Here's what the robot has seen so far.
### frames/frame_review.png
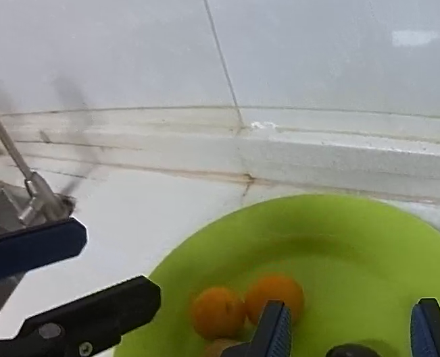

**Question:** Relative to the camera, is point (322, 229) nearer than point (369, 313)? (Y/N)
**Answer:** N.

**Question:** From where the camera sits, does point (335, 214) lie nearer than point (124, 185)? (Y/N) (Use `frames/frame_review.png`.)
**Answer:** Y.

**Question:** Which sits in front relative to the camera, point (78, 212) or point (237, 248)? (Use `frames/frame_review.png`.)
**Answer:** Point (237, 248).

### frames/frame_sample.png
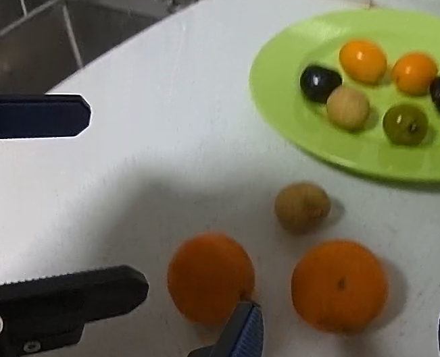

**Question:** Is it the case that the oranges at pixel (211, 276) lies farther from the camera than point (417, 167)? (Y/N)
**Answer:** N.

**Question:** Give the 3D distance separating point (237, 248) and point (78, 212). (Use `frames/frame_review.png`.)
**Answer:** 0.21 m.

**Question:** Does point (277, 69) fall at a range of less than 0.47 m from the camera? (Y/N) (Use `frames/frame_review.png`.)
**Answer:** Y.

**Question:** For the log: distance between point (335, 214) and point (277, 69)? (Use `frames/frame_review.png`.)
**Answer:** 0.11 m.

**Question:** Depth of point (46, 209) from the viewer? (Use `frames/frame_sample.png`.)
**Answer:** 0.26 m.

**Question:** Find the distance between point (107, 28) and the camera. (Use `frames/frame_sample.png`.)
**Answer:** 0.59 m.

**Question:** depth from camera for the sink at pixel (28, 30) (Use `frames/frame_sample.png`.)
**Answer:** 0.64 m.

